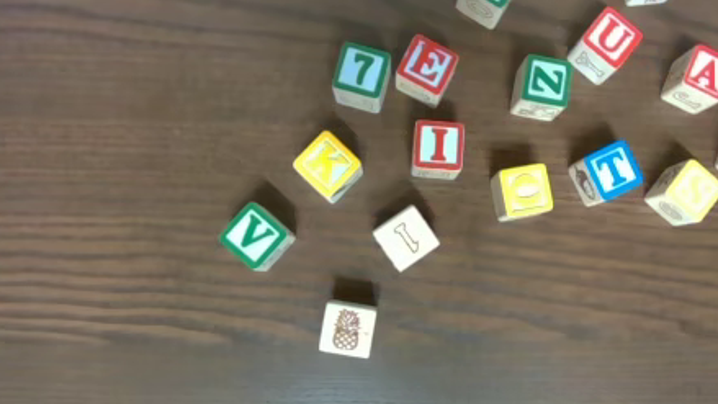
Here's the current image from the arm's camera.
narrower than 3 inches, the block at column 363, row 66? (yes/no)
yes
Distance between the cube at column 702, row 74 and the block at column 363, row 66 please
0.215 meters
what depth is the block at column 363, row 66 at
0.320 meters
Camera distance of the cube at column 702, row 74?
0.338 meters
